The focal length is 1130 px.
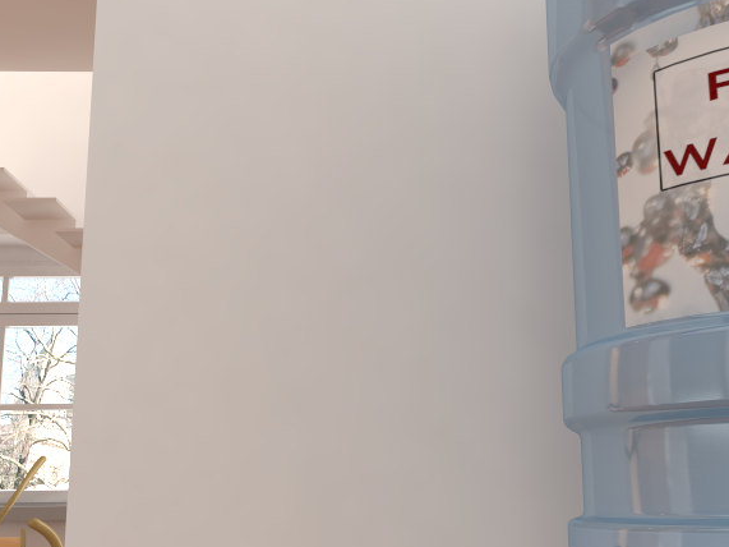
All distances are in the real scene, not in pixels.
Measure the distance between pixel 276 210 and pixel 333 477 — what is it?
227 mm

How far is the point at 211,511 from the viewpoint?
916mm

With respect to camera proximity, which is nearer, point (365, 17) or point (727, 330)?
point (727, 330)

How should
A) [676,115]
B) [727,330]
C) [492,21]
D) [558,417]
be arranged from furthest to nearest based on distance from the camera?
[492,21] → [558,417] → [676,115] → [727,330]

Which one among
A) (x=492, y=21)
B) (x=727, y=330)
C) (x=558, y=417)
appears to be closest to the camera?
(x=727, y=330)

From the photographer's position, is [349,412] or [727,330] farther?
[349,412]

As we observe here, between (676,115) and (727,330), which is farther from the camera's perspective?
(676,115)

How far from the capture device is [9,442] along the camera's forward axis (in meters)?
9.36

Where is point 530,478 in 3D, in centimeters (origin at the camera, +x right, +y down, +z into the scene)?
(13, 17, 92)

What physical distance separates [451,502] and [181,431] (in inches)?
8.8

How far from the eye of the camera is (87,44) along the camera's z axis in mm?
6050

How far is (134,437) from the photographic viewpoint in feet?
3.04

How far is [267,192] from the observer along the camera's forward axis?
97 centimetres

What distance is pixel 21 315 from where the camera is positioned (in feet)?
25.4

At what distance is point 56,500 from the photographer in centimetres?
753

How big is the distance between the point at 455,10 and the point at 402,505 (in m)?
0.43

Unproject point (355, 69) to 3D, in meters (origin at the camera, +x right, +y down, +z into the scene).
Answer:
(-0.01, -0.18, 0.99)

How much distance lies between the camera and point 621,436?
2.03 ft

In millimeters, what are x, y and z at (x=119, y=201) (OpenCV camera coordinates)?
(-206, -61, 964)

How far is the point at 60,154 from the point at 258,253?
6.99m

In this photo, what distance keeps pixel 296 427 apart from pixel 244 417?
43mm

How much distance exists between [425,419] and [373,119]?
0.85 feet

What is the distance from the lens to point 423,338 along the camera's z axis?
3.09ft
